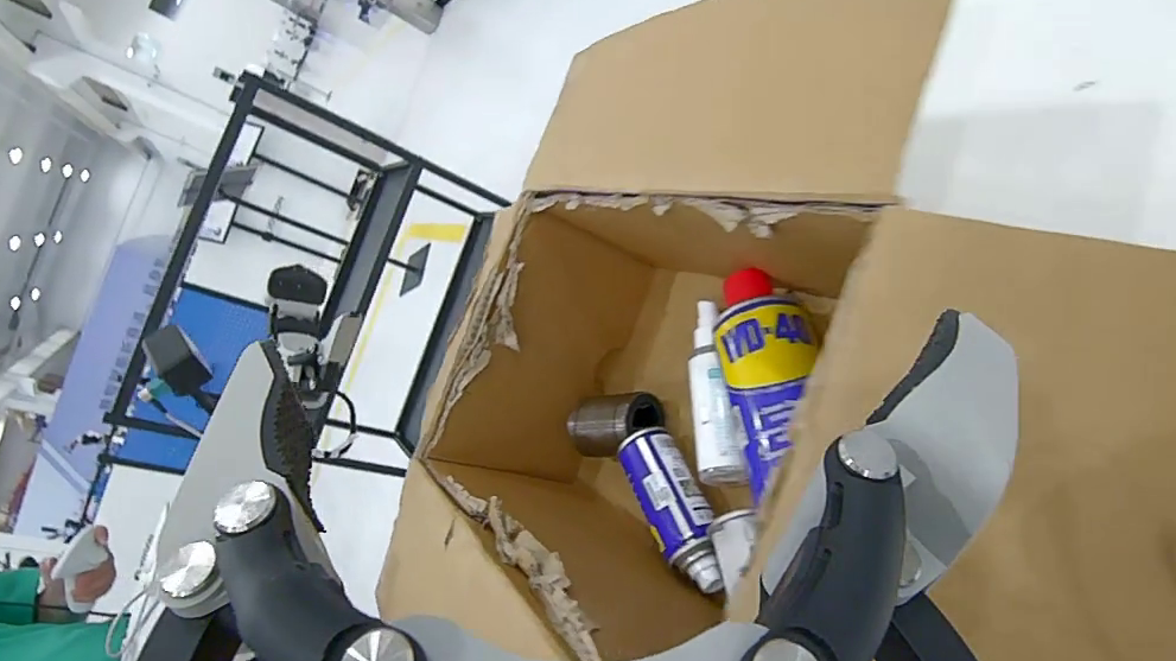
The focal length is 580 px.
### What's the minimum gripper opening that fits around the spray can at pixel x=679, y=516? Answer in a sentence.
Side to side, the width of the spray can at pixel x=679, y=516 is about 44 mm.

### How big is the spray can at pixel x=679, y=516 along its longest side? Answer in a sentence.
The longest side of the spray can at pixel x=679, y=516 is approximately 117 mm.

### Report the point-to-point distance between the spray can at pixel x=679, y=516 and the box at pixel x=737, y=129. Answer in a sentence.
The direct distance between the spray can at pixel x=679, y=516 and the box at pixel x=737, y=129 works out to 258 mm.

### Which one's nearer, the box or the spray can at pixel x=679, y=516? Answer in a sentence.
In the depth comparison of the box and the spray can at pixel x=679, y=516, the closer one is the box.

